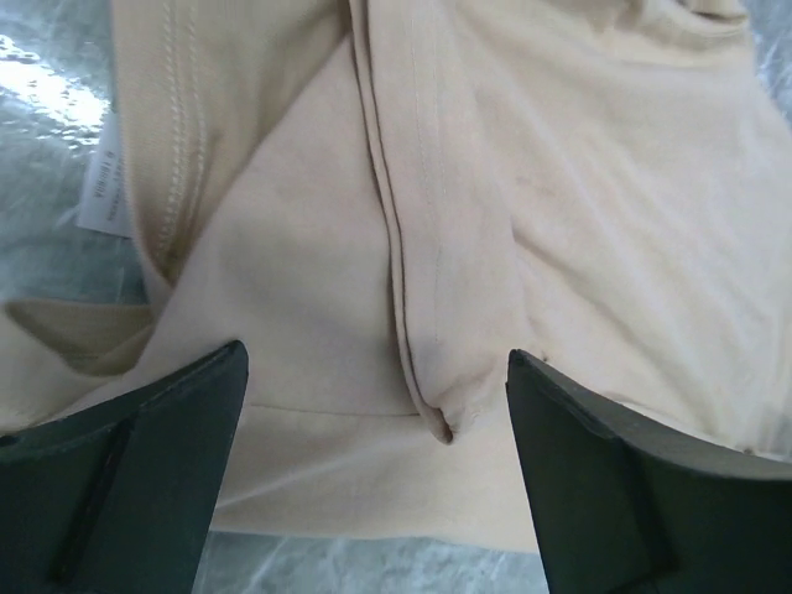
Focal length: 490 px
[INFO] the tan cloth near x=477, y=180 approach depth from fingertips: 7.8 cm
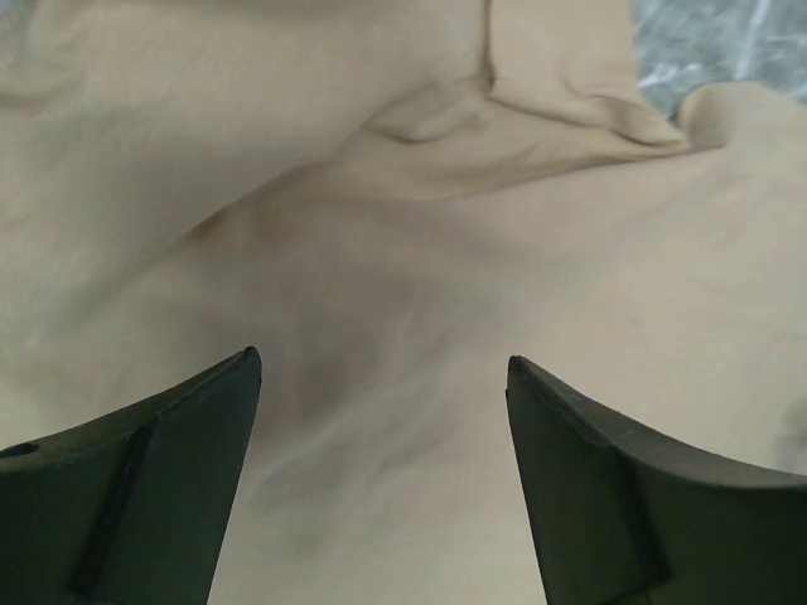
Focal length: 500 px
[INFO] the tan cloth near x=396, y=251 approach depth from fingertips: 5.9 cm
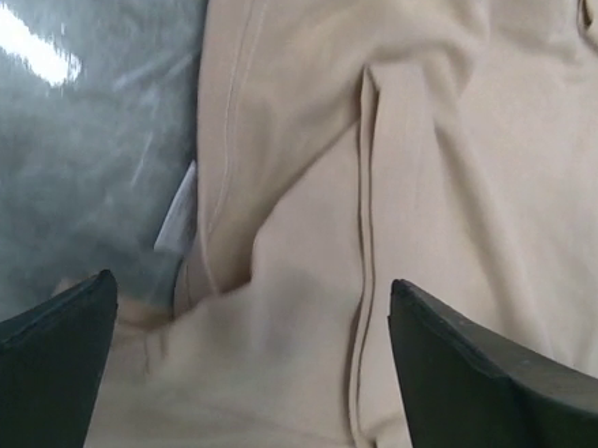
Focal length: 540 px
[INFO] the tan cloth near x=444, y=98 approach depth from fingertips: 11.4 cm
